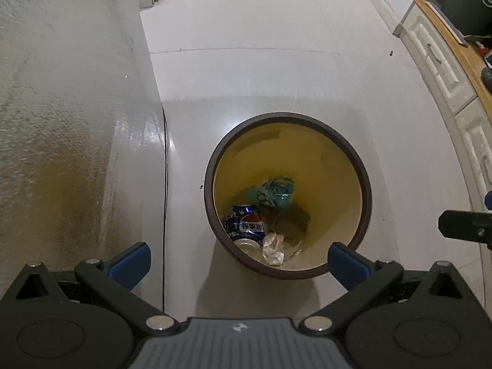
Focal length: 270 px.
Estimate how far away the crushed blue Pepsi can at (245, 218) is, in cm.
57.2
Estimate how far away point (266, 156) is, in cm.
49.4
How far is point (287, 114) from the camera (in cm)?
40.6
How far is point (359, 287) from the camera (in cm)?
7.6
